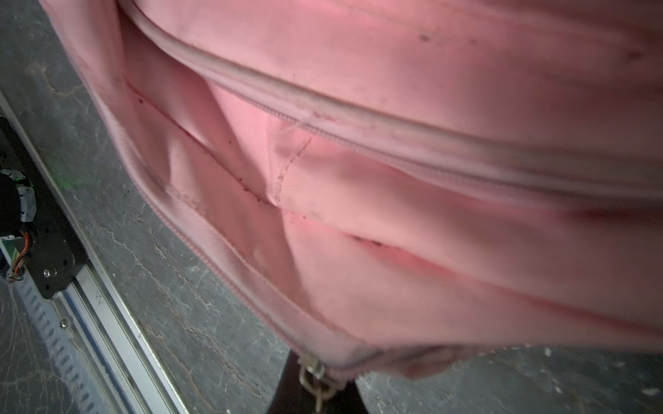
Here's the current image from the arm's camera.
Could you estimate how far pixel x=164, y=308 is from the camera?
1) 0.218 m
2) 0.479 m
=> 1
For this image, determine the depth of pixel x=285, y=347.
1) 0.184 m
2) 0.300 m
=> 1
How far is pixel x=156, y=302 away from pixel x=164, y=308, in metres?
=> 0.010 m
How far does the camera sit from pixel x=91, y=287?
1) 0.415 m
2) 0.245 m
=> 2
